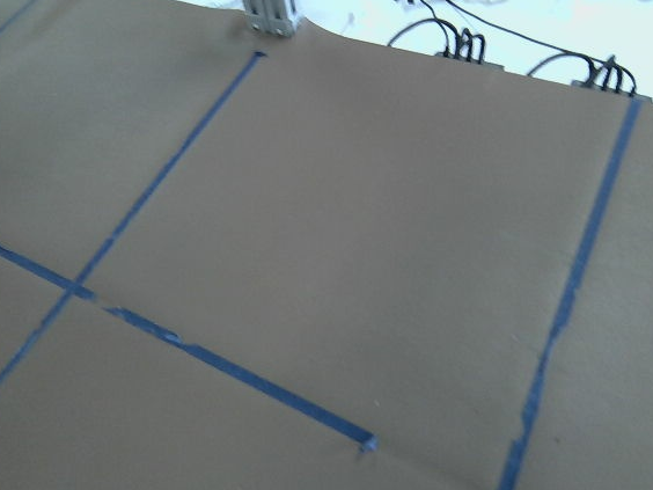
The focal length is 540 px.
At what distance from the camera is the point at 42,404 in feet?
1.406

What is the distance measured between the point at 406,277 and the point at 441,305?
0.038m

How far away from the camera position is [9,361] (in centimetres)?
45.4

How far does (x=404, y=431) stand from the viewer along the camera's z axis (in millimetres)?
382

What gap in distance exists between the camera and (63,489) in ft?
1.277

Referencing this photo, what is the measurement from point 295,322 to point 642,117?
14.85 inches

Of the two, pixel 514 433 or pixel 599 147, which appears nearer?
pixel 514 433

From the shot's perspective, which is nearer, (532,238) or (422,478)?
(422,478)

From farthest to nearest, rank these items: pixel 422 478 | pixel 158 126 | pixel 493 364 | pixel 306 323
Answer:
pixel 158 126 > pixel 306 323 > pixel 493 364 > pixel 422 478

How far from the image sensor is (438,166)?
510 millimetres

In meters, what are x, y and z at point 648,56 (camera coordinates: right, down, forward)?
(0.414, -0.242, 0.693)

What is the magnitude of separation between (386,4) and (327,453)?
682 millimetres

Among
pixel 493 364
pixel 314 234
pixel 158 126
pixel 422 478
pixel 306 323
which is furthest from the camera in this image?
pixel 158 126

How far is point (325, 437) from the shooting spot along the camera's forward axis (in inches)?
15.23

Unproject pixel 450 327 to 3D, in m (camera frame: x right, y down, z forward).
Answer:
(0.098, 0.065, 0.421)

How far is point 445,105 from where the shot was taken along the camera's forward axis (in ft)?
1.806

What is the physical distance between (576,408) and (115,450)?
338 mm

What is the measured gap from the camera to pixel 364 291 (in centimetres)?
44.8

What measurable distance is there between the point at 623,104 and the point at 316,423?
1.364 ft

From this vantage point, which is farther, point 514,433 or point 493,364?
point 493,364

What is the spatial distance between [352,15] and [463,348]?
590 mm

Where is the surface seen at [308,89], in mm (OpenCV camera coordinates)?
(-20, -171, 591)

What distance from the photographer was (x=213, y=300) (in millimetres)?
462
